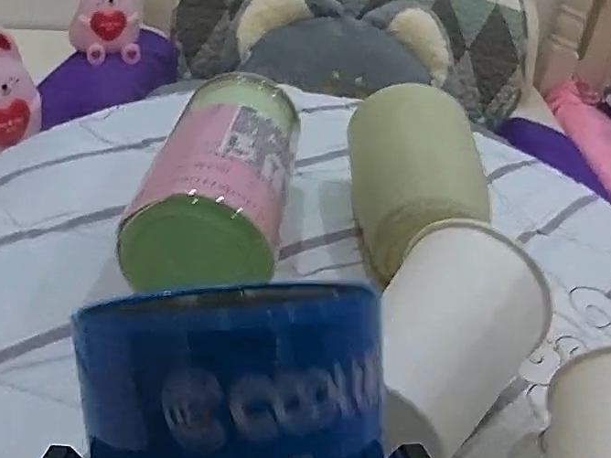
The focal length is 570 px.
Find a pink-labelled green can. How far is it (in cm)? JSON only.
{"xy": [206, 212], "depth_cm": 21.0}
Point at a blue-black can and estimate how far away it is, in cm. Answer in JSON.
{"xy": [231, 410], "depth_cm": 8.8}
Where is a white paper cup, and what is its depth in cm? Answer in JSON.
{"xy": [465, 307], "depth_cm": 18.6}
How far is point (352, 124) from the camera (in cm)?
31.5
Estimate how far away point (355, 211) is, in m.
0.299
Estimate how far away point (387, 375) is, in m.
0.172
